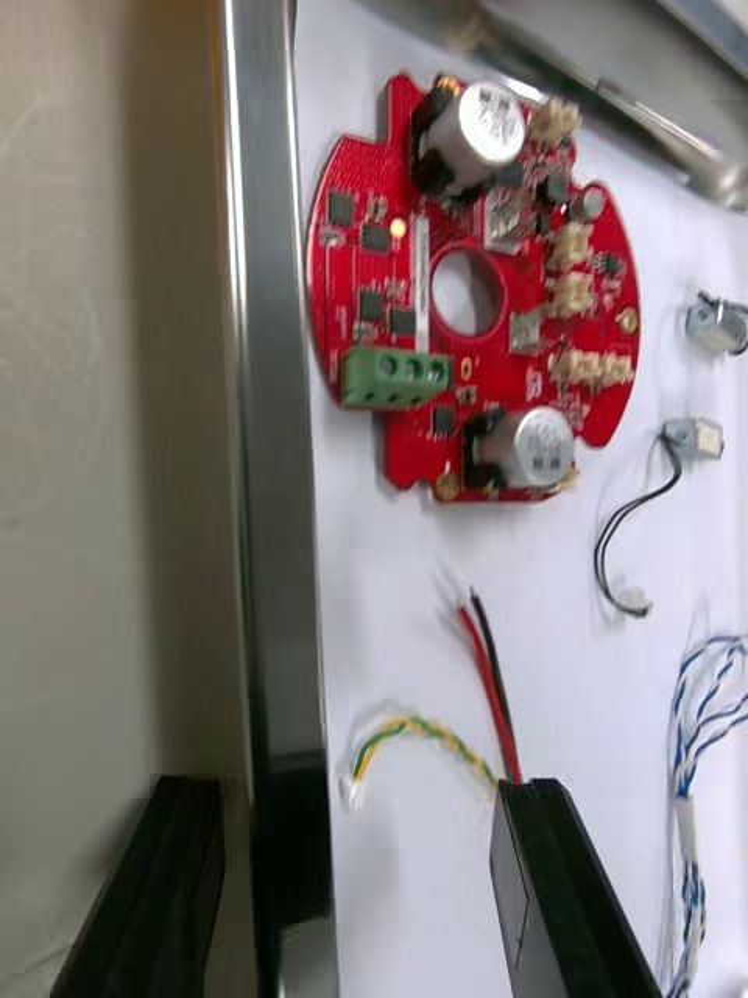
Check whether the width of the silver cylinder located at (536, 448) is under 4 centimeters.
=> yes
If you measured the green block located at (365, 376) with a tape, what would you get along its longest side? Measure in cm. Tell me briefly.
=> About 2.0 centimeters.
camera to the red circuit board located at (335, 265) distance pls
Measure in cm. Tell me briefly.
=> Looks like 12.0 centimeters.
How far back from the lens is the silver cylinder located at (536, 448)? Measure in cm. Answer in a sentence.
=> I'd estimate 12.5 centimeters.
